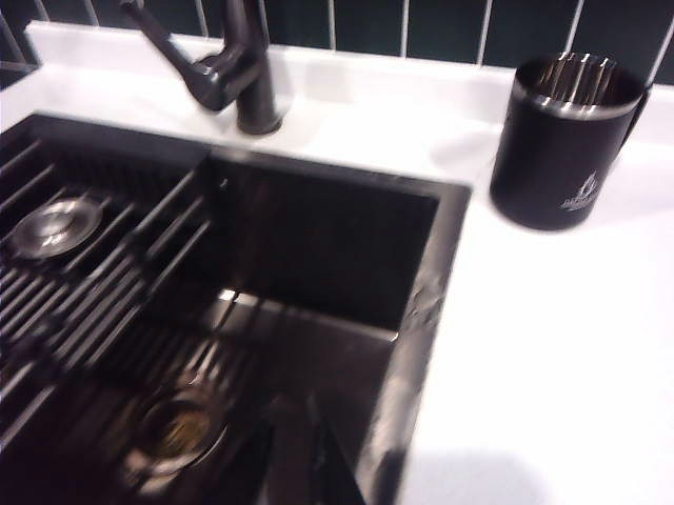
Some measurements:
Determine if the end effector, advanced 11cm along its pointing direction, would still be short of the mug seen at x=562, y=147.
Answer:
yes
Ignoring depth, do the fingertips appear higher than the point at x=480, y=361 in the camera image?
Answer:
no
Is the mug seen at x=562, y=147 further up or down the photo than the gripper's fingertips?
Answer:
up
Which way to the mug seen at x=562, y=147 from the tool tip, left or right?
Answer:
right
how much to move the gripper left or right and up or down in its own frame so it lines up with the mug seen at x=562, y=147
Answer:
right 15.3cm, then down 2.9cm
